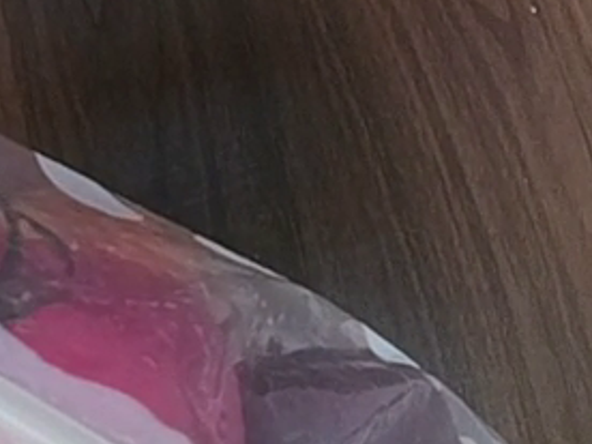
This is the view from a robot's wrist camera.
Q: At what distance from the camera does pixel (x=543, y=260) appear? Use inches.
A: It's roughly 12.8 inches from the lens.
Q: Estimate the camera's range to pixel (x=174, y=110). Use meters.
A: It's about 0.314 meters away.
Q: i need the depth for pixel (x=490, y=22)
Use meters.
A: 0.349 meters.
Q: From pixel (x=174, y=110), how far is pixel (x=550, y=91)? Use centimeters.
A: Roughly 18.4 centimeters.
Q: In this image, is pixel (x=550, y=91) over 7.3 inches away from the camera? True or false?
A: True.
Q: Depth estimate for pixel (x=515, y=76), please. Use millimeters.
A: 343 millimeters or so.
